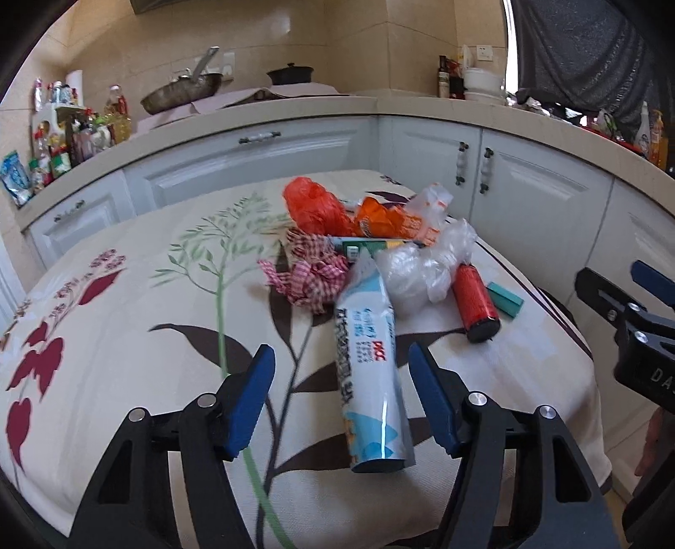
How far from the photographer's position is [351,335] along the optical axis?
127 millimetres

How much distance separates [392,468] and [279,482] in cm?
5.0

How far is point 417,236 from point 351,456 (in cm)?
20.8

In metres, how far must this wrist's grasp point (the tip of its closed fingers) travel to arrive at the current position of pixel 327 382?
0.02

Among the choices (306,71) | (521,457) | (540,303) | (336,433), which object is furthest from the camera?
(306,71)

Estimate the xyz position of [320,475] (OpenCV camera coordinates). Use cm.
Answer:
(-0.9, 8.5, 9.2)

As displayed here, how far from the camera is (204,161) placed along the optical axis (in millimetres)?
568

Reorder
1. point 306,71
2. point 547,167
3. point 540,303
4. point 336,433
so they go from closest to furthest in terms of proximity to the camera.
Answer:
point 336,433
point 540,303
point 547,167
point 306,71

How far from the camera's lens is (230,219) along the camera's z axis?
1.059 ft

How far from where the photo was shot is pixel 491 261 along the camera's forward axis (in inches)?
8.55

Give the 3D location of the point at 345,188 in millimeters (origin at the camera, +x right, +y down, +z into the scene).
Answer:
(7, -152, 396)

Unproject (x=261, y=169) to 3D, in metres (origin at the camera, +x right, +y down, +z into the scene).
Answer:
(-0.228, -0.326, 0.665)

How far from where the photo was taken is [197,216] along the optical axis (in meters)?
0.35

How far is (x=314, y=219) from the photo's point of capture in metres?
0.22

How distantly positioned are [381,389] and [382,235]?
14.9 centimetres

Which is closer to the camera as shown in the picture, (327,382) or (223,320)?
(327,382)

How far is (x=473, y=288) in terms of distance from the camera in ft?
0.51

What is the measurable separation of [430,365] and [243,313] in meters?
0.14

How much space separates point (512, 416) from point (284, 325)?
5.58 inches

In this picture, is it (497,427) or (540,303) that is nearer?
(497,427)

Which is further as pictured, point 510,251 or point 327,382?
point 510,251

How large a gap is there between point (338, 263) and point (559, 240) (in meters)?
0.55

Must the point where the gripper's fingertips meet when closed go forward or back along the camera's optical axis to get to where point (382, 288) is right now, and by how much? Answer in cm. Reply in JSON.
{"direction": "forward", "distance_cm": 2.3}

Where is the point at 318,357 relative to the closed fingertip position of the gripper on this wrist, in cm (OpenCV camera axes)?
(-1.3, 0.8, 1.6)

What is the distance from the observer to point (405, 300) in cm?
15.5

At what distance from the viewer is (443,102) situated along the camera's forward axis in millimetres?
505

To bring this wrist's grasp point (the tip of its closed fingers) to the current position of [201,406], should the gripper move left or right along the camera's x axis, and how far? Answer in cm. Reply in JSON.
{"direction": "left", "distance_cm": 4.5}
